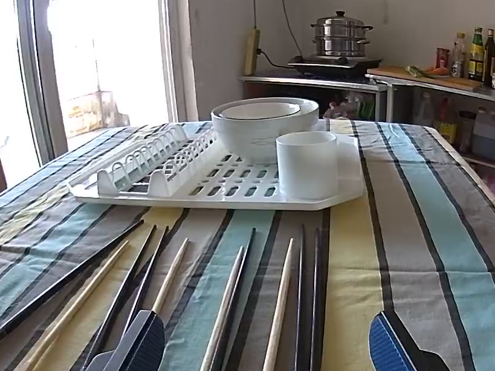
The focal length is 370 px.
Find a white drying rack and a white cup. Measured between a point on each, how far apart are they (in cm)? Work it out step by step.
White drying rack: pixel (164, 156), depth: about 58.0 cm
White cup: pixel (304, 154), depth: about 38.1 cm
Offset across the image: about 20.6 cm
Depth offset = 58.0 - 38.1 = 19.9 cm
Straight-line distance = sqrt(offset across the image^2 + depth offset^2) = sqrt(20.6^2 + 19.9^2) = 28.6 cm
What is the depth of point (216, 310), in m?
0.27
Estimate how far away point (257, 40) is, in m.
1.66
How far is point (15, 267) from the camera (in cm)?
32.3
